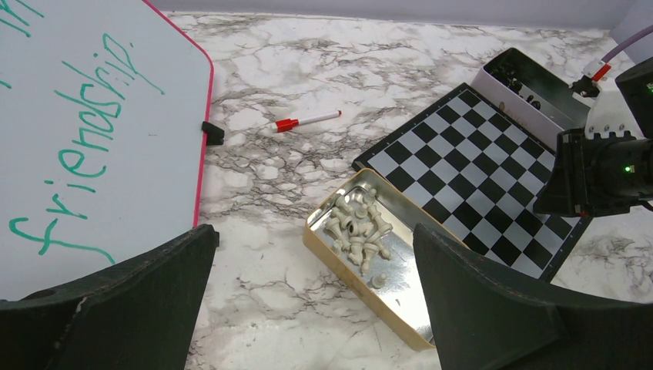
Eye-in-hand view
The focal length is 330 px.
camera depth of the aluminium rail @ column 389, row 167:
not in frame
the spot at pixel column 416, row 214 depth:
16.7 in
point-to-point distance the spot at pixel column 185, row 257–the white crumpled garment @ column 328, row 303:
not in frame
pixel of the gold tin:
column 346, row 270
